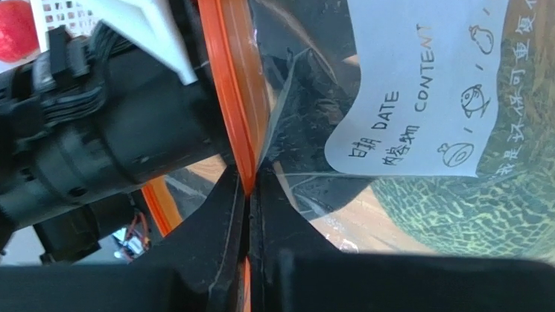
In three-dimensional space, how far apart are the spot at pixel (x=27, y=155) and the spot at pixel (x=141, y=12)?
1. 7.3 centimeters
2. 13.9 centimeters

1

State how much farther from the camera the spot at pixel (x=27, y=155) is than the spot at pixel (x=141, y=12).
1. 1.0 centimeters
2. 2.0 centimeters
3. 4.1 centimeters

3

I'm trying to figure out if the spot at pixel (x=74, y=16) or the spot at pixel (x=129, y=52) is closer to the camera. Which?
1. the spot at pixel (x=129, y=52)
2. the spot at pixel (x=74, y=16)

1

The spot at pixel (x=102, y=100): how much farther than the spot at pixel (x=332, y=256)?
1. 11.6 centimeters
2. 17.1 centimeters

1

